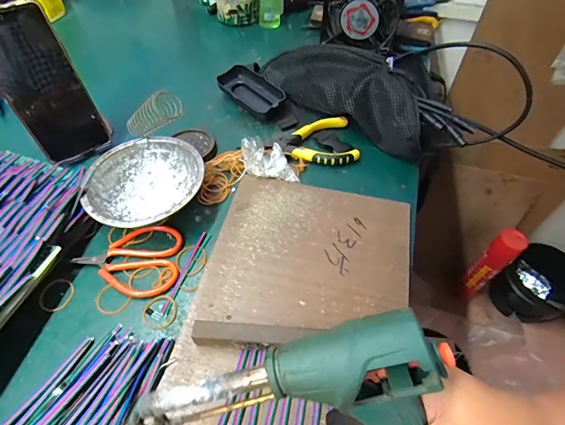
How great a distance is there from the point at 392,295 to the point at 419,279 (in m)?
0.837

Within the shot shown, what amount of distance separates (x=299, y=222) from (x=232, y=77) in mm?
290

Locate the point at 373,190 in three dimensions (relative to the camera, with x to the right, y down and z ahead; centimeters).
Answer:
(11.4, -2.7, 43.6)

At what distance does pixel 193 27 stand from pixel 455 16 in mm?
553

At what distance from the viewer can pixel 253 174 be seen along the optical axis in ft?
1.395

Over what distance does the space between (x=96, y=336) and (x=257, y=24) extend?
0.600 m

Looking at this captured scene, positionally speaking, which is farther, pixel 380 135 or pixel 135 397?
pixel 380 135

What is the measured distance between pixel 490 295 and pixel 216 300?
1.001 meters

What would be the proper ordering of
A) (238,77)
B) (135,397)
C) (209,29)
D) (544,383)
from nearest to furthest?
1. (135,397)
2. (238,77)
3. (209,29)
4. (544,383)

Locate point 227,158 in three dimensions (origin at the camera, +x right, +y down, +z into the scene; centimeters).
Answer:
(-6.8, -6.6, 42.8)

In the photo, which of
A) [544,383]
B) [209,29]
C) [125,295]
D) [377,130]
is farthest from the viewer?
[544,383]

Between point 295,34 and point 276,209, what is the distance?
1.409 feet

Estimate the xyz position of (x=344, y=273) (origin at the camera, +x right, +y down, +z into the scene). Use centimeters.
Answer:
(6.2, 6.1, 35.0)

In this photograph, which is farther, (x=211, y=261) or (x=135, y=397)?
(x=211, y=261)

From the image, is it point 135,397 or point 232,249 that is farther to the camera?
point 232,249

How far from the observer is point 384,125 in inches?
17.52

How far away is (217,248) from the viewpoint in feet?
1.216

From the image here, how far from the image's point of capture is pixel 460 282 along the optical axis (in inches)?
41.64

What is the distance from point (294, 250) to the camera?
1.203ft

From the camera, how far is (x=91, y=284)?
351 millimetres

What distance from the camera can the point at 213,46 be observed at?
0.810 m

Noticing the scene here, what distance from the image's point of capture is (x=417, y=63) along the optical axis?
43.6 cm

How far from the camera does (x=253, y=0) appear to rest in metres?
0.639
